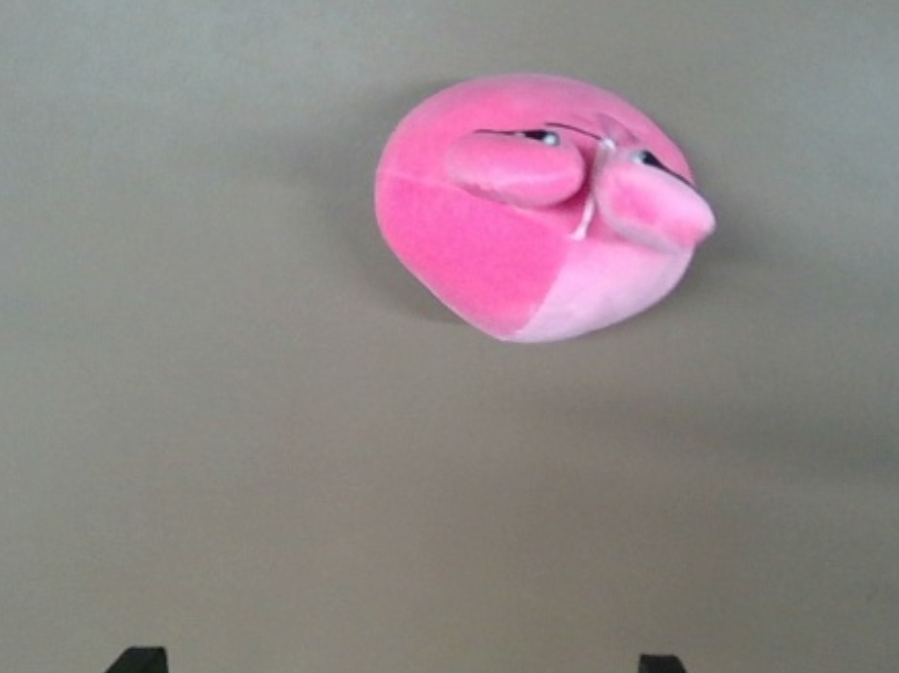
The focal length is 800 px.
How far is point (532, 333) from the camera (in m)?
0.444
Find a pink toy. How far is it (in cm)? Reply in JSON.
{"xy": [536, 200], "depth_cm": 37.2}
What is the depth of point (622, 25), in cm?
49.5
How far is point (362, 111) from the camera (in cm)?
51.2
